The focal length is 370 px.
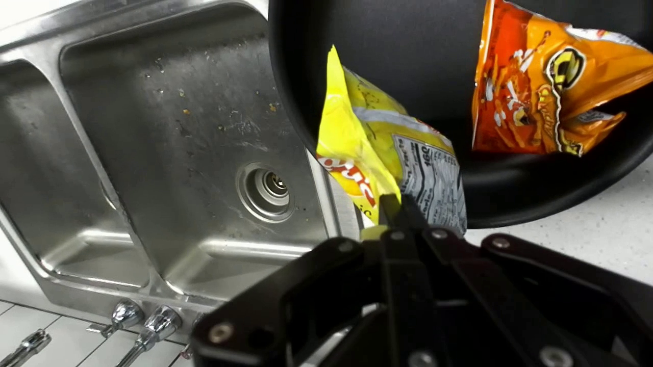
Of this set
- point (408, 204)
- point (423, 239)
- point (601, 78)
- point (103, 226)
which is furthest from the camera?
point (103, 226)

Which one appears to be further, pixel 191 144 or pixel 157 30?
pixel 191 144

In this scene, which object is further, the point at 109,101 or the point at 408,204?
the point at 109,101

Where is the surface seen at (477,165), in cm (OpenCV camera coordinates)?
(13.3, -1.6, 33.4)

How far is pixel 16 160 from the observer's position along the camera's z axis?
743mm

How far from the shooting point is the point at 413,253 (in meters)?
0.12

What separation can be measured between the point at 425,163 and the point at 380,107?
0.115 ft

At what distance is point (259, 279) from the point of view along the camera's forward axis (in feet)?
2.00

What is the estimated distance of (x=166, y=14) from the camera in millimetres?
397

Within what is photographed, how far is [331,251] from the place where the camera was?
0.12m

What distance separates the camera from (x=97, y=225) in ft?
2.62

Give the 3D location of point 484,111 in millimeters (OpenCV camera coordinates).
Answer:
(117, -54, 281)

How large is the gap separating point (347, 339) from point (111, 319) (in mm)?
756

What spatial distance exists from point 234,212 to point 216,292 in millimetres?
135

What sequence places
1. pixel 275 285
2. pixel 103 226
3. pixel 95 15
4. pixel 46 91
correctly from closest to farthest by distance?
pixel 275 285 → pixel 95 15 → pixel 46 91 → pixel 103 226

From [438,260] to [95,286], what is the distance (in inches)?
31.82

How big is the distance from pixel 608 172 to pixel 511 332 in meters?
0.24

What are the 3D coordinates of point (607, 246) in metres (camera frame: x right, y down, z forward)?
(0.238, 0.054, 0.321)

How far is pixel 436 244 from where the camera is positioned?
12.3cm

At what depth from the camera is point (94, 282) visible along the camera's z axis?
738 mm

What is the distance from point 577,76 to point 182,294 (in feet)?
2.06

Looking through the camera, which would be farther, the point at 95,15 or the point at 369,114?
the point at 95,15

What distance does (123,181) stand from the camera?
0.57 m
